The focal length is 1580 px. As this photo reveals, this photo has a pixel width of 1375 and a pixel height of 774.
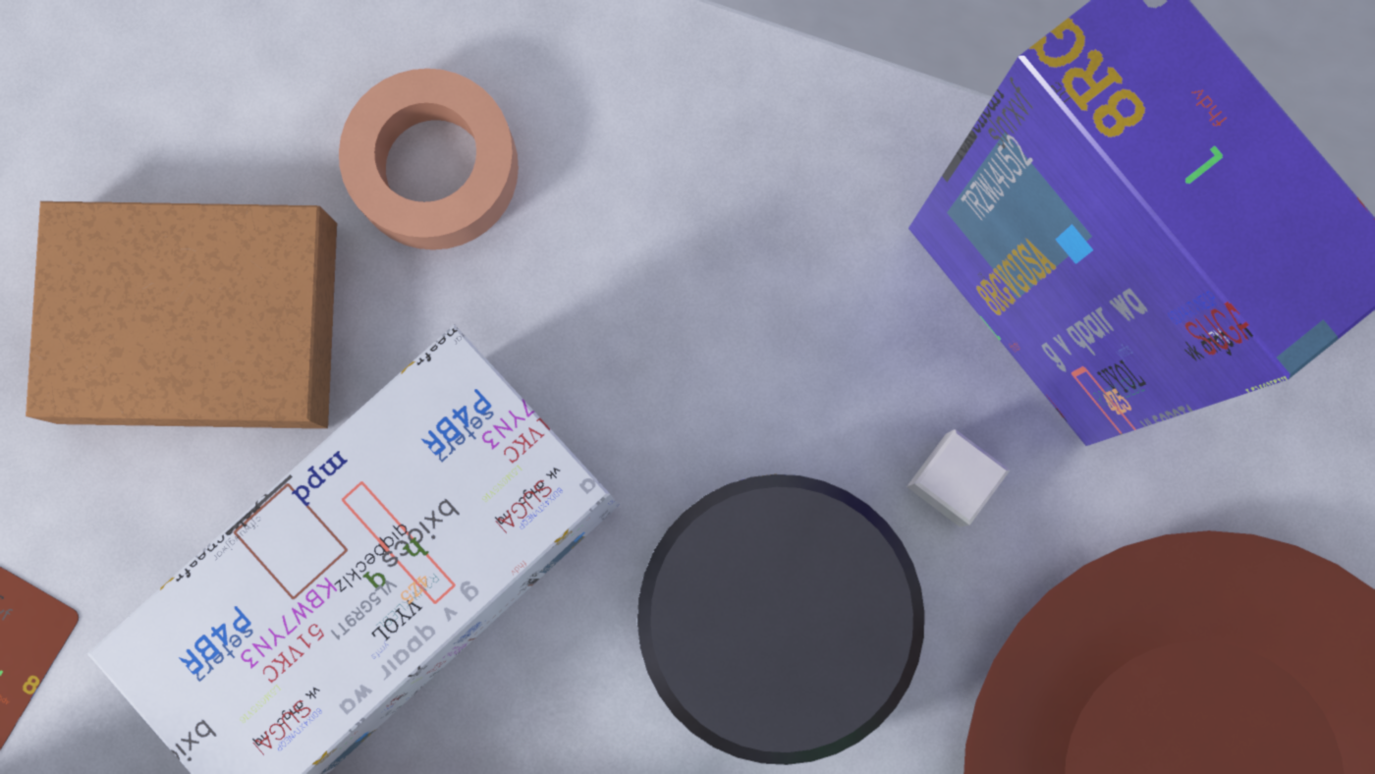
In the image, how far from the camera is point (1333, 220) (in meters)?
0.337

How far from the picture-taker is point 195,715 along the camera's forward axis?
1.396 ft

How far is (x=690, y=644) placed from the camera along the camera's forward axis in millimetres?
460

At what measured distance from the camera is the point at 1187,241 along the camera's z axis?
337mm

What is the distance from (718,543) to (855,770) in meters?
0.089

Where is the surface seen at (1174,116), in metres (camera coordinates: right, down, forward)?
(0.105, -0.058, 0.340)

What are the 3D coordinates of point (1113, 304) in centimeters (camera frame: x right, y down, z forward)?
(10.7, -2.1, 39.5)

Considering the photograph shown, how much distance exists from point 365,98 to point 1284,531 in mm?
321

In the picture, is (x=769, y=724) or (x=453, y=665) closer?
(x=769, y=724)

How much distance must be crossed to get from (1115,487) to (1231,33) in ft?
1.594

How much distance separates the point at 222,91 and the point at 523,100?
0.099 metres

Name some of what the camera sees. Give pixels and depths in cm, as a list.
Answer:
- box (183, 314): 48.1 cm

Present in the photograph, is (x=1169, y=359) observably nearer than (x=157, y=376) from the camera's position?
Yes

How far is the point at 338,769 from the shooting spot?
0.490m

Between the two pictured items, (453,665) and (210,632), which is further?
(453,665)

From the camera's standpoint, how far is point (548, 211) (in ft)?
1.678

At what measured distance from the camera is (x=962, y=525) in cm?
49.2

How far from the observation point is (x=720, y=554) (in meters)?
0.463
